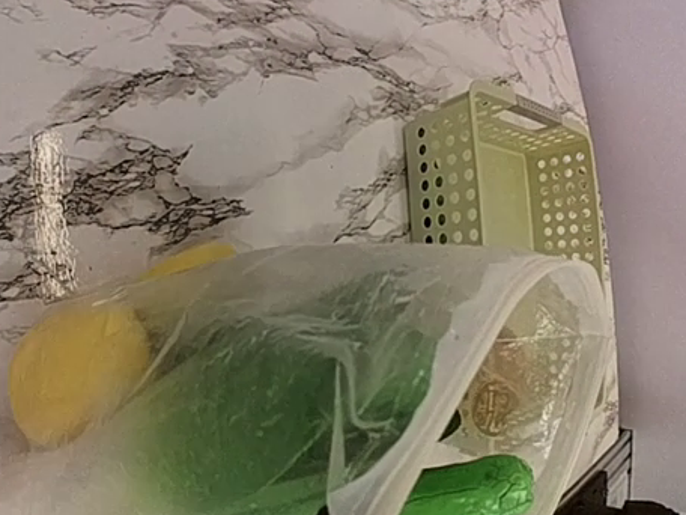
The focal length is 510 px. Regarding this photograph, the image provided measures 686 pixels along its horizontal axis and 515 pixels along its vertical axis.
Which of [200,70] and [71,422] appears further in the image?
[200,70]

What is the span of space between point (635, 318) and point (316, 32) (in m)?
0.609

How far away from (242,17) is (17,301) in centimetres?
24.5

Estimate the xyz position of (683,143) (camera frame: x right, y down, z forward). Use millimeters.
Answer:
(476, -160, 589)

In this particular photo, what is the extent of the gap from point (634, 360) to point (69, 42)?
0.792 meters

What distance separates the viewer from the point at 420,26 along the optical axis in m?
0.454

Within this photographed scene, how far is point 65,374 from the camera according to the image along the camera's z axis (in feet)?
0.625

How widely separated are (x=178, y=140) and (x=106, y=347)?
0.513 ft

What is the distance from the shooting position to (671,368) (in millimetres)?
632

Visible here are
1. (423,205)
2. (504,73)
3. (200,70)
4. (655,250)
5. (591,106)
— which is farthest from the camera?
(591,106)

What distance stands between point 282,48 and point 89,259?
0.206 m

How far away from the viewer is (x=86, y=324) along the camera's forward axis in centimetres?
19.5

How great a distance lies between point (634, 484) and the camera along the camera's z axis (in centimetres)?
68.2

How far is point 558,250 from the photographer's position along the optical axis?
0.512 meters

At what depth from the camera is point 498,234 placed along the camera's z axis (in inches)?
19.38

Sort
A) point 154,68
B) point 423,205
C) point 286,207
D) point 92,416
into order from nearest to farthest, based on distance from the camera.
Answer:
point 92,416
point 154,68
point 286,207
point 423,205

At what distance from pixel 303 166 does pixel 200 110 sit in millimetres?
84

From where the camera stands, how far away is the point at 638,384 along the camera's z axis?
0.674m

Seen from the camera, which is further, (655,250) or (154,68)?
(655,250)

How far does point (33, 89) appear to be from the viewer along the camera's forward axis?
0.248m

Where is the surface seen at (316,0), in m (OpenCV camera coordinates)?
(-0.022, -0.209, 0.380)

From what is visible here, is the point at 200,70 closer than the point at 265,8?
Yes

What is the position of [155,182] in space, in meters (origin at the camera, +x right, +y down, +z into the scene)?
(-0.114, -0.045, 0.292)
